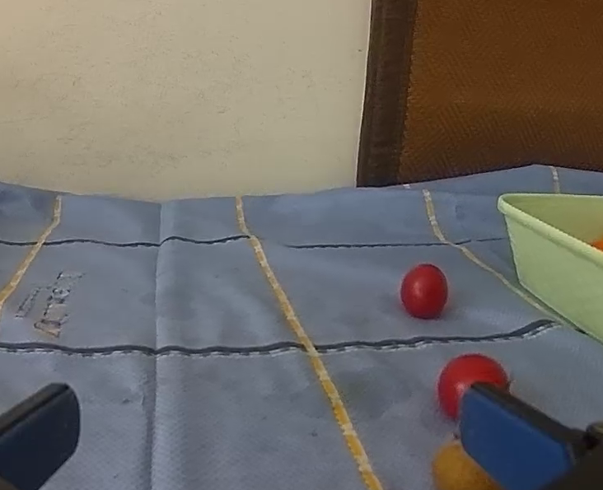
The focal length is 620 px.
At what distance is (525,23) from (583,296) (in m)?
0.313

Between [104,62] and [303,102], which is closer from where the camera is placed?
[104,62]

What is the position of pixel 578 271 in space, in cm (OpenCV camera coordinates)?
(15.2, 1.4, 31.3)

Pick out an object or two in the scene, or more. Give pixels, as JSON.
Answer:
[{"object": "yellow fruit", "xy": [465, 476]}]

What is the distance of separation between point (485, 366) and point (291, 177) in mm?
339

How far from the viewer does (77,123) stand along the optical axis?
492 mm

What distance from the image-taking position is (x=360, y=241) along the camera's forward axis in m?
0.468

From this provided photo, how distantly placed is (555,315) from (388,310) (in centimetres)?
10.6

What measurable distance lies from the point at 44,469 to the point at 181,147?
17.01 inches

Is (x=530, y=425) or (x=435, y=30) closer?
(x=530, y=425)

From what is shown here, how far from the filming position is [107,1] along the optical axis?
462 millimetres

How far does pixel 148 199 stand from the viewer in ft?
1.731

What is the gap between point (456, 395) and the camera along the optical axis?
232 mm

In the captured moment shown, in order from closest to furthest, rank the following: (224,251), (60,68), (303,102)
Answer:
(224,251)
(60,68)
(303,102)

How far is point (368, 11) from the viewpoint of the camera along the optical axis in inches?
20.00

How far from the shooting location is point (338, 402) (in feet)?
0.817

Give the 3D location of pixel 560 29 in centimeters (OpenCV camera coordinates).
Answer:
(24.9, -20.6, 52.7)

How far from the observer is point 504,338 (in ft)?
1.028
